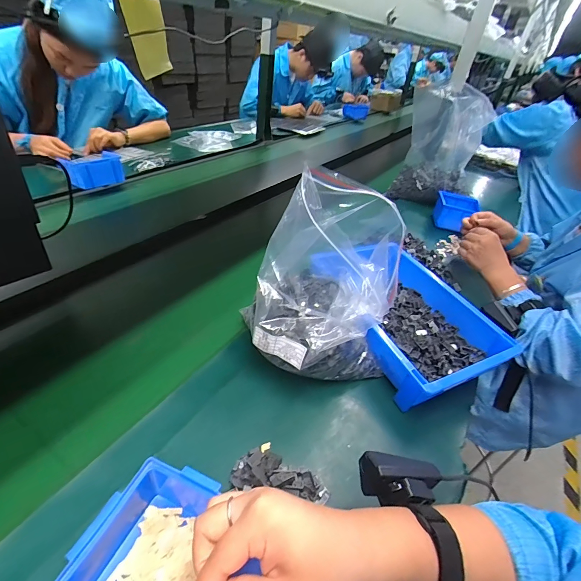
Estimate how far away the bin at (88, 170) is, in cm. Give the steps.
Opposite edges: (68, 176), (123, 166)
Actual span ≈ 14.7 cm
Span in the image = √((123 − 68)² + (176 − 166)²) = 56 px
Focal length ≈ 330 px
Depth = focal length × actual span / span in the image = 330 × 14.7 / 56 = 86.6 cm
